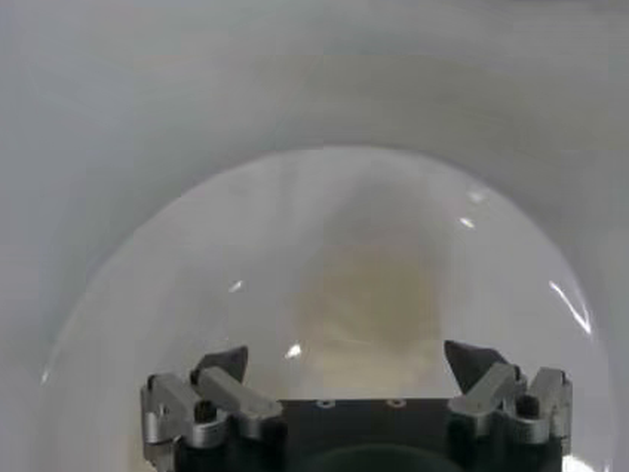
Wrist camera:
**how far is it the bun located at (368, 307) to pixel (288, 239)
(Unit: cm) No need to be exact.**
Approx. 6 centimetres.

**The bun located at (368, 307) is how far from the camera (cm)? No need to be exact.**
Approx. 27 centimetres.

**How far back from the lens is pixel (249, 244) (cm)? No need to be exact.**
Approx. 26 centimetres.

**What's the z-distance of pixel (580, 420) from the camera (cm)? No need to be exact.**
Approx. 28 centimetres.

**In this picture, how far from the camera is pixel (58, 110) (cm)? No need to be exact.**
Approx. 25 centimetres.

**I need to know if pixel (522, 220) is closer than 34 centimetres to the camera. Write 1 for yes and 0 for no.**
1

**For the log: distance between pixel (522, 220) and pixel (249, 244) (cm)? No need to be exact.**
Approx. 15 centimetres.

